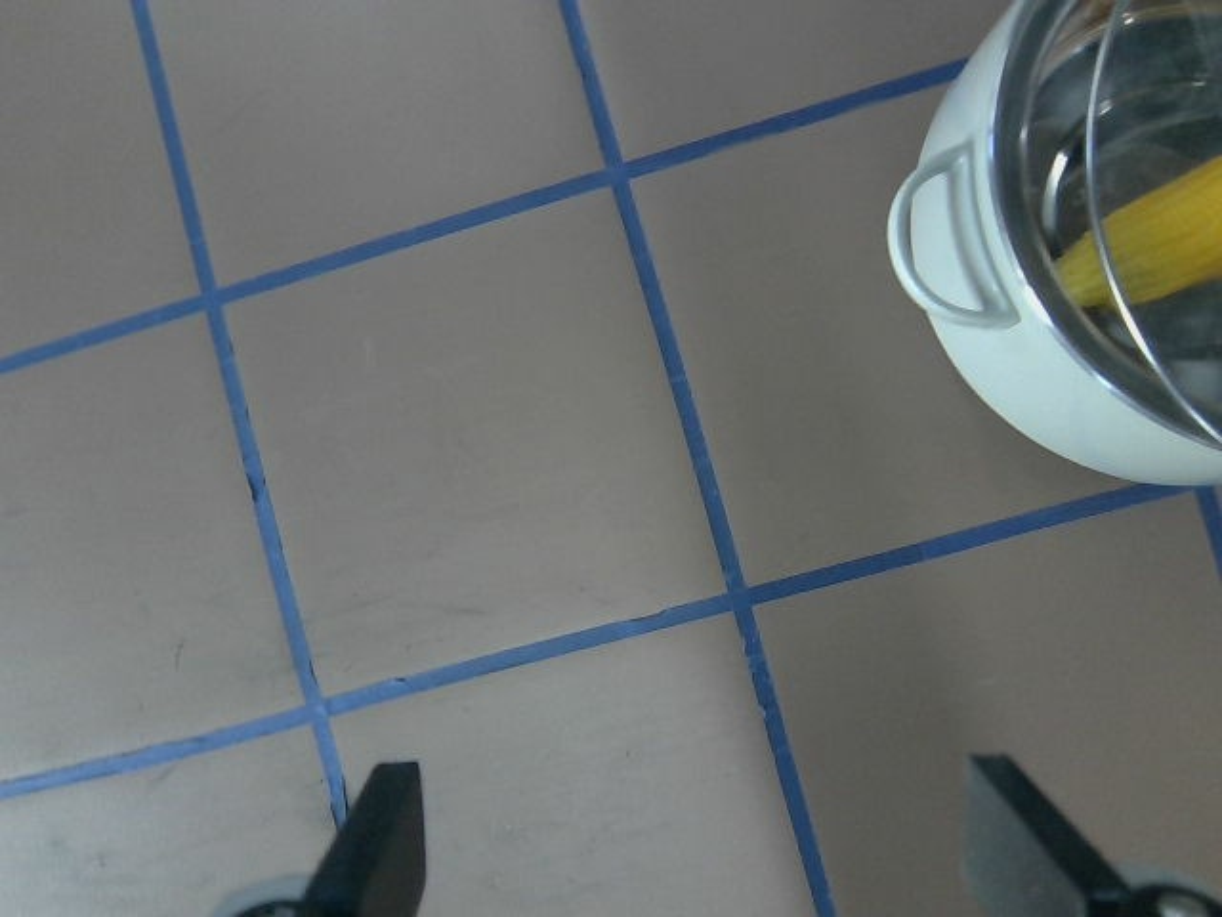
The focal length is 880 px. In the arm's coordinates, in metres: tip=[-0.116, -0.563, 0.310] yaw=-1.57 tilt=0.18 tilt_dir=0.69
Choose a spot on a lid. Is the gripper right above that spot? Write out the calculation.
Lid: pixel (1104, 281)
Where the gripper would land: (706, 588)
Offset right in the picture: about 0.168 m
Offset up in the picture: about 0.137 m
Picture right, in the arm's axes = (cos(yaw), sin(yaw)) = (cos(-1.57), sin(-1.57)) = (0.001, -1.000)
Picture up, in the arm's axes = (-sin(yaw), cos(yaw)) = (1.000, 0.001)
Move = offset right * picture right + offset up * picture up = 0.168 * (0.001, -1.000) + 0.137 * (1.000, 0.001) = (0.137, -0.168) m
New position = tip + move = (-0.116, -0.563) + (0.137, -0.168) = (0.021, -0.731) m
Distance to move = sqrt(0.137^2 + (-0.168)^2) = 0.217 m
Lined up (within 0.02 m)? 0.217 >= 0.02, so no
